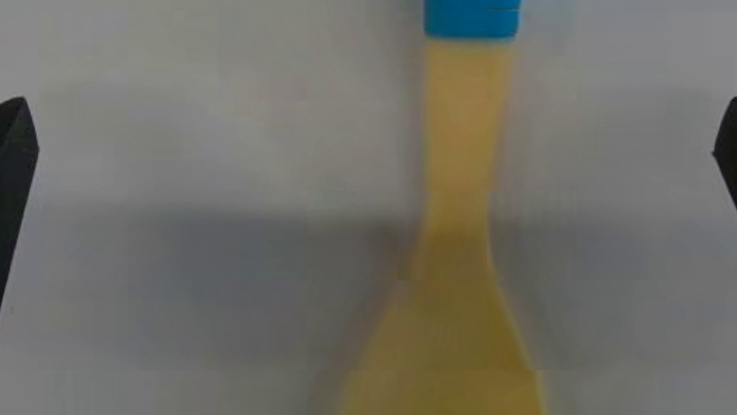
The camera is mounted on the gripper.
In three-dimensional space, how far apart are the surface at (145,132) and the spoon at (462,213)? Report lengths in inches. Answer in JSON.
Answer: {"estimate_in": 2.3}
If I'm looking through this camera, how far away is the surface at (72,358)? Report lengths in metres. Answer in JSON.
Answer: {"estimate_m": 0.178}
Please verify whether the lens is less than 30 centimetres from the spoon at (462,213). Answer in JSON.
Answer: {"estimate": true}
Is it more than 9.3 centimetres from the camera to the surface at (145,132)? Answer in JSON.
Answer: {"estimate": true}
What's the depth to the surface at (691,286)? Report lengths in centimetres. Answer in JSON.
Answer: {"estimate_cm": 16.7}
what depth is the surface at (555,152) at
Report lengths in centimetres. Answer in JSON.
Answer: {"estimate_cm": 15.9}
